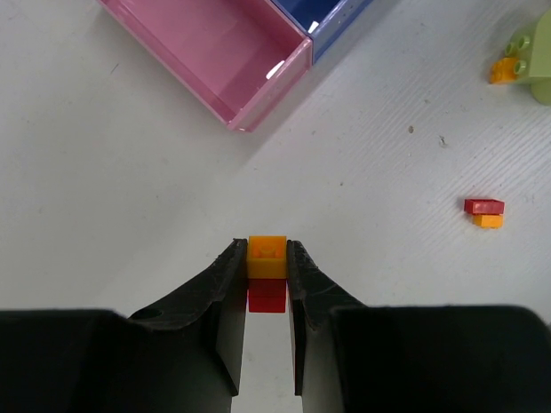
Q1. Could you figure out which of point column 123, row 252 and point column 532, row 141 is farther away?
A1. Point column 123, row 252

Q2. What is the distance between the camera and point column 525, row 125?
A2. Around 27.0 centimetres

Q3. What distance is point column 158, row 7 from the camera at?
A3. Around 28.1 centimetres

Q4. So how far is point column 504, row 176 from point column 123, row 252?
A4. Around 34.0 centimetres

